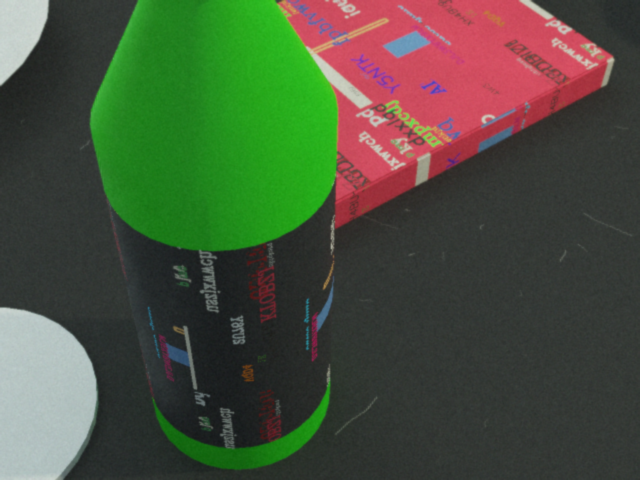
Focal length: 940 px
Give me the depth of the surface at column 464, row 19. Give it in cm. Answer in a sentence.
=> It's roughly 48.2 centimetres from the lens.
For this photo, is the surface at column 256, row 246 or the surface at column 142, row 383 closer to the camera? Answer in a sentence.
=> The surface at column 256, row 246 is nearer the lens.
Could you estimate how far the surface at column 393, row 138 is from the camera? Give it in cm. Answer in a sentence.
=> The surface at column 393, row 138 sits about 42.1 centimetres away.
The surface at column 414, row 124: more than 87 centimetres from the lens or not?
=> nope
